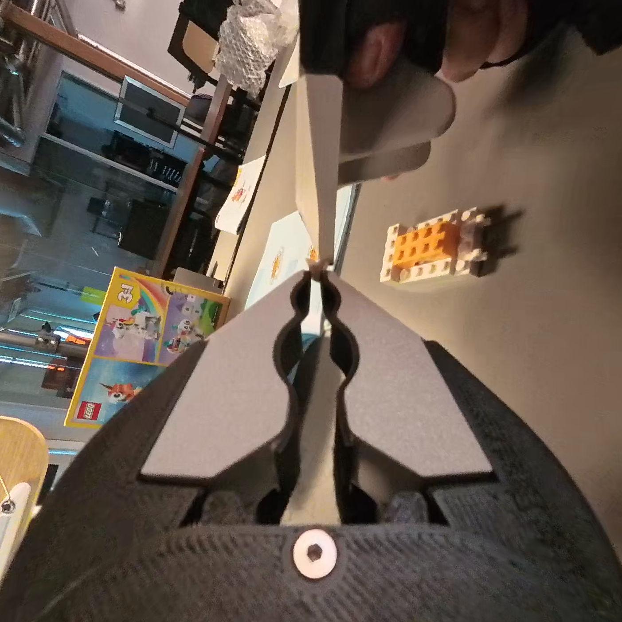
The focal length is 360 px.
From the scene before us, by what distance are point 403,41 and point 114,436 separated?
151 mm

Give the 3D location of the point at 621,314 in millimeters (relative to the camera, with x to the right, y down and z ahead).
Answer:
(97, 1, 108)

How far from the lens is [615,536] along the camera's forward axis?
9.6 centimetres

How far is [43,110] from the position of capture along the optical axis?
16.311 ft

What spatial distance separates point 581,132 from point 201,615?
0.183 metres

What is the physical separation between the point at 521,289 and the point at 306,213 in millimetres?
90

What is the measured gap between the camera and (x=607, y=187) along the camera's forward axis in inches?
4.78

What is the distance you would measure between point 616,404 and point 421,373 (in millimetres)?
68

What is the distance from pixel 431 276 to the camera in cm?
17.1

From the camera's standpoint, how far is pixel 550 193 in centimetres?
13.9

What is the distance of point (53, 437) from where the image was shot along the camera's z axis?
458.5 centimetres

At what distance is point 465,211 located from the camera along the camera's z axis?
0.174 meters

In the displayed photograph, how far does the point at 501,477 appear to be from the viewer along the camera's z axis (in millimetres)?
63

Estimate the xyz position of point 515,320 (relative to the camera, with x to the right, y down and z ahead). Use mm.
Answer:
(81, 4, 137)

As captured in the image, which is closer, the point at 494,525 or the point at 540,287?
the point at 494,525

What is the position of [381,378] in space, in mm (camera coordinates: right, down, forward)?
(17, 16, 84)

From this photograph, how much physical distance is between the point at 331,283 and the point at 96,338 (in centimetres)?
39.6

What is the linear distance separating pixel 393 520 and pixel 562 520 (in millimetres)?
27

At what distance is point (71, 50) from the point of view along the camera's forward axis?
13.397 feet
